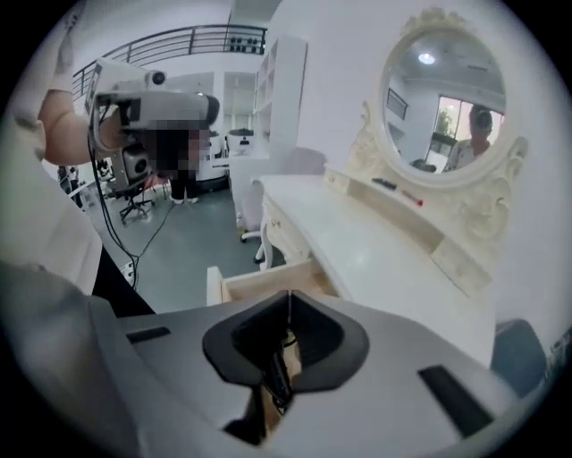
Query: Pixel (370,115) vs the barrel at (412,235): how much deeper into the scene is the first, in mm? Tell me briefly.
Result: The camera can't see the barrel from here.
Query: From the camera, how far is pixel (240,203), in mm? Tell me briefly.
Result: Pixel (240,203) lies at roughly 1249 mm from the camera.
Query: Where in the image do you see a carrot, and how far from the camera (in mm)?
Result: I don't see any carrot in this image.
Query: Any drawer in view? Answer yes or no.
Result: yes
